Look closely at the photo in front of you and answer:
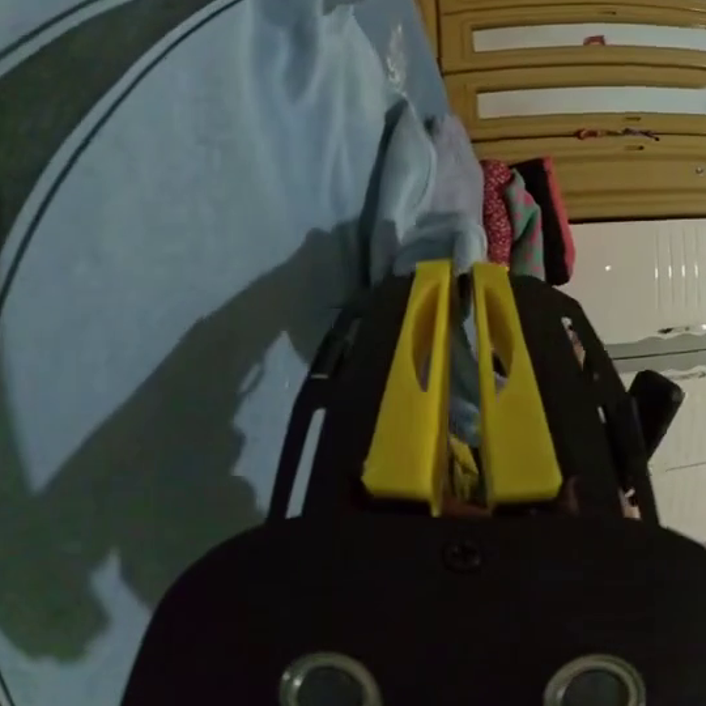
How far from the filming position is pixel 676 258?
0.96m

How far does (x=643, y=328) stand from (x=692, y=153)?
0.78 metres

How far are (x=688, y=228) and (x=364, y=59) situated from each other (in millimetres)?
1431

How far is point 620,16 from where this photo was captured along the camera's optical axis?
82.6 cm

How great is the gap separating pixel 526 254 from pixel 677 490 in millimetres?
1288

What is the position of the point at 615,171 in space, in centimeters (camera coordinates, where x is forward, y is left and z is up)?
(103.5, -98.0, 67.5)

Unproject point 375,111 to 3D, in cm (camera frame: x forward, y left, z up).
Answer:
(26.3, -0.9, 19.6)

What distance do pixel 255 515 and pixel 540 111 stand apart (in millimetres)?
1579

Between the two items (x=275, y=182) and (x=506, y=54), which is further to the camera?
(x=506, y=54)

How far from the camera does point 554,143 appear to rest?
1109 mm

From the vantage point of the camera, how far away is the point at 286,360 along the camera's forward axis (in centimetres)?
20.4

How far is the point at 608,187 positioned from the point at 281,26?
142.7cm

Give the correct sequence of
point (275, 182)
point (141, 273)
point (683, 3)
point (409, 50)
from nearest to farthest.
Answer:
point (141, 273), point (275, 182), point (409, 50), point (683, 3)

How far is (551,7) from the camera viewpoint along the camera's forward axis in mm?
949

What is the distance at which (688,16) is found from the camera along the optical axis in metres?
0.67

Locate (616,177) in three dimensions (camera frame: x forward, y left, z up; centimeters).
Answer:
(103.7, -98.4, 65.3)

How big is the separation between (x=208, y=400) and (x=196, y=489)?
1.50 inches

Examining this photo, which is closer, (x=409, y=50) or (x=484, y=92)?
(x=409, y=50)

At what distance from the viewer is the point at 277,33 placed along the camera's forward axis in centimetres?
14.7

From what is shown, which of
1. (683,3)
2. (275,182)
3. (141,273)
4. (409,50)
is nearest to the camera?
(141,273)

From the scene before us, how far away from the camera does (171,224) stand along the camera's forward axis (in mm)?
130

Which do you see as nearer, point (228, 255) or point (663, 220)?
point (228, 255)

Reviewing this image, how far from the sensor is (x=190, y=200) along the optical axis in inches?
5.34
